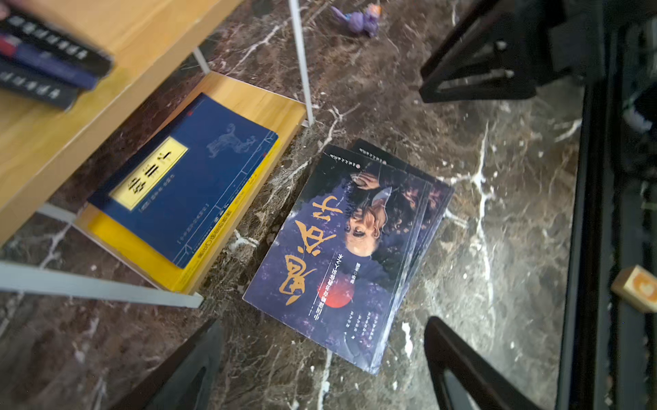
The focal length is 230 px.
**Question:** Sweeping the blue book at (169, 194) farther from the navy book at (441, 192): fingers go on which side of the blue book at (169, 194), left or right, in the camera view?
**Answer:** right

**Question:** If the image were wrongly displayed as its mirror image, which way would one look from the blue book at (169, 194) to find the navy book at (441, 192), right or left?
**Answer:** left

